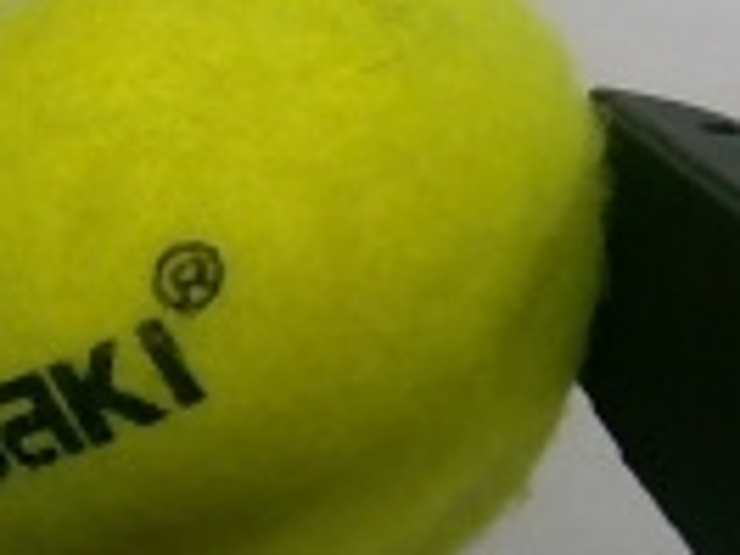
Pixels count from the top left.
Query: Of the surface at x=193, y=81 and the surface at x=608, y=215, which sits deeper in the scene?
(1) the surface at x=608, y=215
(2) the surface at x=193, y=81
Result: 1
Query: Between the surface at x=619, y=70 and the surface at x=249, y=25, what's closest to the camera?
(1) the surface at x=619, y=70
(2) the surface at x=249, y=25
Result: 2
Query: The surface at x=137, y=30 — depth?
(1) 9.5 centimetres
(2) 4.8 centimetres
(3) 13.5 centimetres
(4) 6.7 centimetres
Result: 4
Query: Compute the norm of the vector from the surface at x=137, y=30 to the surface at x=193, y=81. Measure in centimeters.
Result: 0.5 centimetres
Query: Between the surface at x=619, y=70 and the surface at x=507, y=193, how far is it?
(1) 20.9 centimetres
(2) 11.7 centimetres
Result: 2
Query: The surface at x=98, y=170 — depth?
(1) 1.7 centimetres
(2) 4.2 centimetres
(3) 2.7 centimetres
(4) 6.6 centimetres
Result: 4
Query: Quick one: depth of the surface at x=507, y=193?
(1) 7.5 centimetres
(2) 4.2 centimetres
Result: 1
